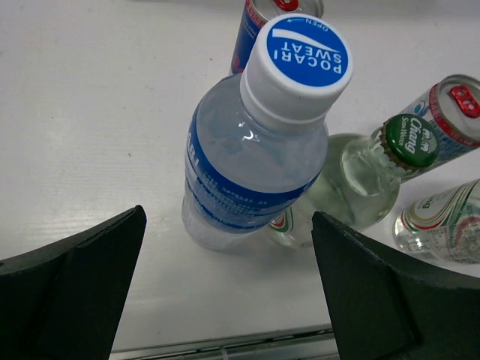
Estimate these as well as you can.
- Is the blue label at (305, 49) positioned to the left or right of the gripper in this frame? Answer in JSON.
- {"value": "right"}
- I'm aiming for the small bottle at (355, 189): left or right from here? Answer in JSON.
- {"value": "right"}
- Give the along-axis distance from the fingertip plane to the can at (259, 11). Report lengths in cm. Answer in JSON.
- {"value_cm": 11.9}
